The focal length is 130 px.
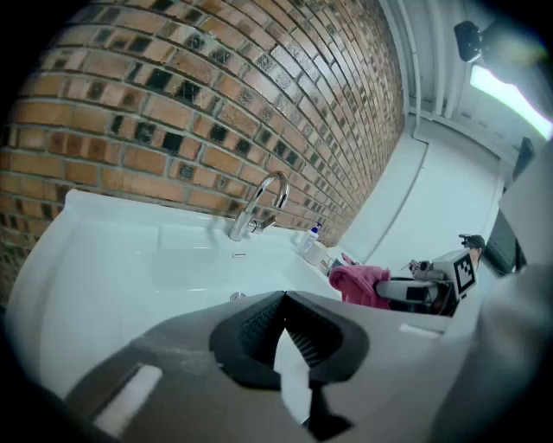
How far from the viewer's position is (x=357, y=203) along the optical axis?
4.309 feet

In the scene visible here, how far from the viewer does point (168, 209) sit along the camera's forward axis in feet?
0.991

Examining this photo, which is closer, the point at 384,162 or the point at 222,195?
the point at 222,195

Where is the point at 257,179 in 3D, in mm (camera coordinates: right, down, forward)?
(-82, -161, 453)

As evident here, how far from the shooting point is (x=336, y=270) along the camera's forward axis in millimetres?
214

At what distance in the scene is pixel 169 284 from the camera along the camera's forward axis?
0.748 feet

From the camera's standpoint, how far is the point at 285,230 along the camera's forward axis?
2.285 ft

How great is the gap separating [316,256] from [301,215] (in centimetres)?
26.5

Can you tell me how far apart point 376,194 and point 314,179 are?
41.40 inches

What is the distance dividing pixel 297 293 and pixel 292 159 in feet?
1.669

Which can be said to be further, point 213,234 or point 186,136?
point 213,234

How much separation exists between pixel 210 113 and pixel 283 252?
1.817 ft

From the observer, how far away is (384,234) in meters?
1.140

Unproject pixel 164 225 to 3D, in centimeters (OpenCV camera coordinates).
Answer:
(-31.4, 0.4, 28.8)

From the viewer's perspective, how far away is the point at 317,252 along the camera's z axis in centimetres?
60.0

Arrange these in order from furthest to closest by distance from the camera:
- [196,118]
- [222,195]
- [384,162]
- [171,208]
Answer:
[384,162]
[222,195]
[171,208]
[196,118]

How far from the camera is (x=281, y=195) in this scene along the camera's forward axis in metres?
0.300

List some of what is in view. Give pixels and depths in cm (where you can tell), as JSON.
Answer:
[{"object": "drain", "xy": [235, 296]}, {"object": "pink cloth", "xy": [354, 283], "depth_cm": 19.5}, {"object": "brick wall", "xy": [190, 94]}]
